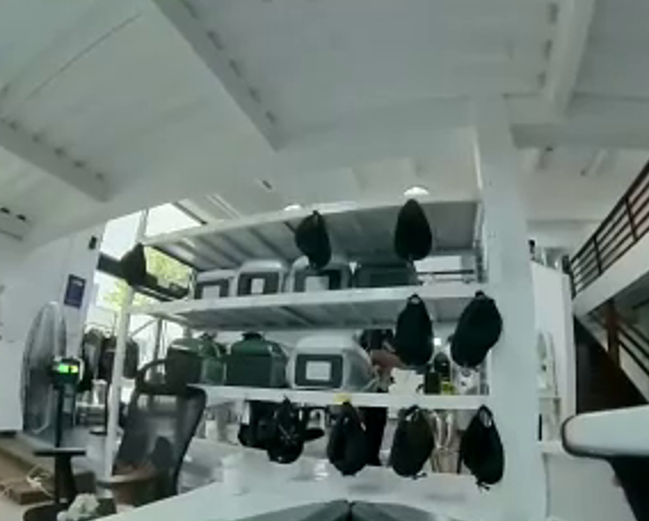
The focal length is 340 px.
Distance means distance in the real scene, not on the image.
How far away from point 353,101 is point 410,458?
2.192m

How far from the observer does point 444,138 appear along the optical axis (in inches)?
88.80

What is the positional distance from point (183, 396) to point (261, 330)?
0.848 m

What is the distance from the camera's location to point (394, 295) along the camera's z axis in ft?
4.395

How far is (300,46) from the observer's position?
1.952 metres

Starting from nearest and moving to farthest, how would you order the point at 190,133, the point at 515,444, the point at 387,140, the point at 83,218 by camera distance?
the point at 515,444 < the point at 387,140 < the point at 190,133 < the point at 83,218

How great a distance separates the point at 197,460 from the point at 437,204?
1.628 m

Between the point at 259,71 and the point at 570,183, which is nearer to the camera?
the point at 259,71

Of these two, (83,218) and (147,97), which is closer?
(147,97)

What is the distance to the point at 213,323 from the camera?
85.21 inches

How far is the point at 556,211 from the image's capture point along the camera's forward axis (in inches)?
193.77

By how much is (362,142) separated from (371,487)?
7.015 ft

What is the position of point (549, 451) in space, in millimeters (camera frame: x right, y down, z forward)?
(738, 589, 874)

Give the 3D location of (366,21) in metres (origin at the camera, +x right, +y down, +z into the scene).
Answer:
(0.214, -1.317, 1.779)

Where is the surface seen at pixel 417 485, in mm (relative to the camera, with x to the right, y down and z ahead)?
(390, 930, 1207)

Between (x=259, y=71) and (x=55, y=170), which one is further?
(x=55, y=170)

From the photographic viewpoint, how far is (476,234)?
171.3cm

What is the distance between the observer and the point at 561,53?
157.3 centimetres

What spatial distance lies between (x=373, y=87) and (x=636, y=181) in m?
4.339

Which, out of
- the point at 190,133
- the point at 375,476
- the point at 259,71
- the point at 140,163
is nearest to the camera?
the point at 375,476

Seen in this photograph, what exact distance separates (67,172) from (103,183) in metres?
0.408

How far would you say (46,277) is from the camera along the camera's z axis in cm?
406.6

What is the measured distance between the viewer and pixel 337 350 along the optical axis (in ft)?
4.598
